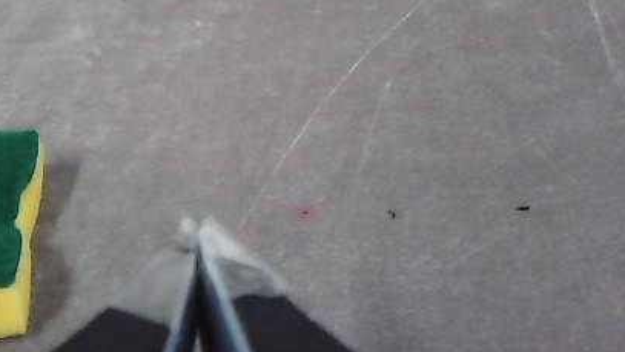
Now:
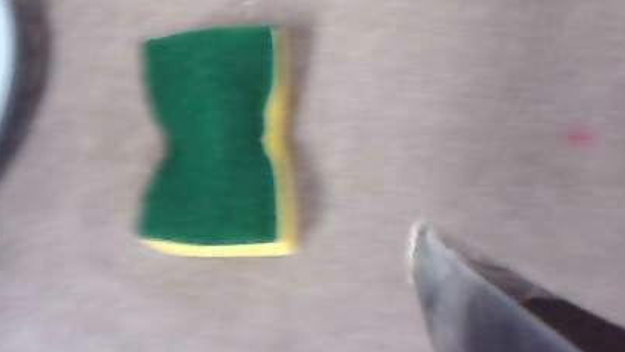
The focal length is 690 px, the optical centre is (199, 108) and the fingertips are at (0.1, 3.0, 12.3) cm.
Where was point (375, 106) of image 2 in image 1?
[128, 212]
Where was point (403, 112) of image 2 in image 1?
[153, 213]
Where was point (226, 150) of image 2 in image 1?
out of view
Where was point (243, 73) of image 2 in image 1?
[5, 160]
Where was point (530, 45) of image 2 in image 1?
[264, 160]
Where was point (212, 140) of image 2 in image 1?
out of view
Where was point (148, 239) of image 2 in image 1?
out of view
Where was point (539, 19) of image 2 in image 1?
[270, 144]
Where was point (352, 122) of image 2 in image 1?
[105, 225]
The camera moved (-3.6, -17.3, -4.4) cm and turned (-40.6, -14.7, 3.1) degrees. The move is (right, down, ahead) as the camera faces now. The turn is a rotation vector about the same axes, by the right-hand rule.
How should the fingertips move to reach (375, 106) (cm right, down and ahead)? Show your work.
Same point in image 1: (128, 212)
Lens distortion: small
Corrected for the turn = (128, 212) rotated by (40.6, 14.7, -3.1) degrees = (309, -329)
Parallax in y = -329 − 106 = -435 px
Pixels from centre = -329 − 108 = -437 px
Depth = (focal length × move down − pixels from centre × move ahead) / parallax = (690 × (-17.3) − (-437) × (-4.4)) / (-435) = (-11937 − 1922.8) / (-435) = -13859.8 / (-435) = 31.9 cm
Right of the camera = (x − centre x) × depth / focal length = (375 − 199) × 31.9 / 690 = 8.1 cm
Down from the camera = (y − centre y) × depth / focal length = (106 − 108) × 31.9 / 690 = -0.1 cm
From the fingertips = (right, down, depth) − fingertips = (8.1, -0.1, 31.9) − (0.1, 3.0, 12.3) = (8.0, -3.1, 19.6) cm
Between the fingers? no
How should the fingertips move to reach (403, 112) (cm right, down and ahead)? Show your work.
Same point in image 1: (153, 213)
Lens distortion: small
Corrected for the turn = (153, 213) rotated by (40.6, 14.7, -3.1) degrees = (339, -331)
Parallax in y = -331 − 112 = -443 px
Pixels from centre = -331 − 108 = -439 px
Depth = (focal length × move down − pixels from centre × move ahead) / parallax = (690 × (-17.3) − (-439) × (-4.4)) / (-443) = (-11937 − 1931.6) / (-443) = -13868.6 / (-443) = 31.3 cm
Right of the camera = (x − centre x) × depth / focal length = (403 − 199) × 31.3 / 690 = 9.3 cm
Down from the camera = (y − centre y) × depth / focal length = (112 − 108) × 31.3 / 690 = 0.2 cm
From the fingertips = (right, down, depth) − fingertips = (9.3, 0.2, 31.3) − (0.1, 3.0, 12.3) = (9.2, -2.8, 19.0) cm
Between the fingers? no
